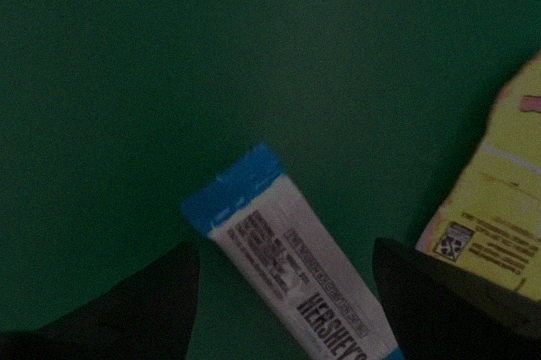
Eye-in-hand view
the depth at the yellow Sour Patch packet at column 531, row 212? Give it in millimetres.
126 millimeters.
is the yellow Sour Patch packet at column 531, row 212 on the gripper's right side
Yes.
